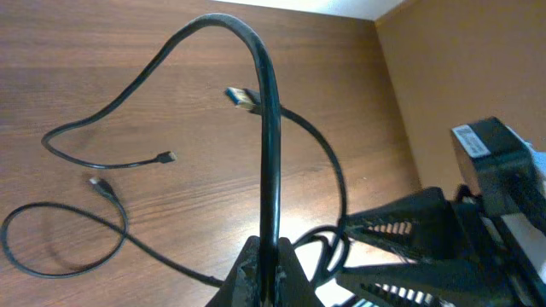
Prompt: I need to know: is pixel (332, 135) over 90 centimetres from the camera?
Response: no

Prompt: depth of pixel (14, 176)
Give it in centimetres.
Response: about 37.7 centimetres

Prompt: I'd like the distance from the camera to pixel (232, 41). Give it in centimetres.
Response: about 60.8 centimetres

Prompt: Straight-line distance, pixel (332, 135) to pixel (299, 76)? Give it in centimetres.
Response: about 17.2 centimetres

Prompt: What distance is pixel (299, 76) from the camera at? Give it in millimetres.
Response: about 697 millimetres

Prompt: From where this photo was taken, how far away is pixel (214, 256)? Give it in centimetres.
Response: about 50.5 centimetres

